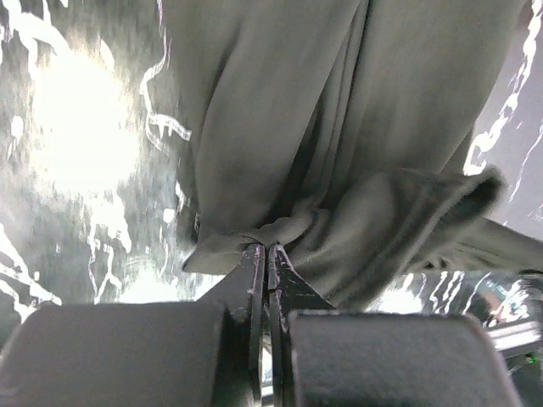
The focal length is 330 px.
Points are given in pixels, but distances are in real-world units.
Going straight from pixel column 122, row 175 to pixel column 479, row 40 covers 231 mm.
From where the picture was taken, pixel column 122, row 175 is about 192 mm away.
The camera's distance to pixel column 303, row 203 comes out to 220 mm.
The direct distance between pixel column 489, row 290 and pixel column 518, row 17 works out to 263 mm.
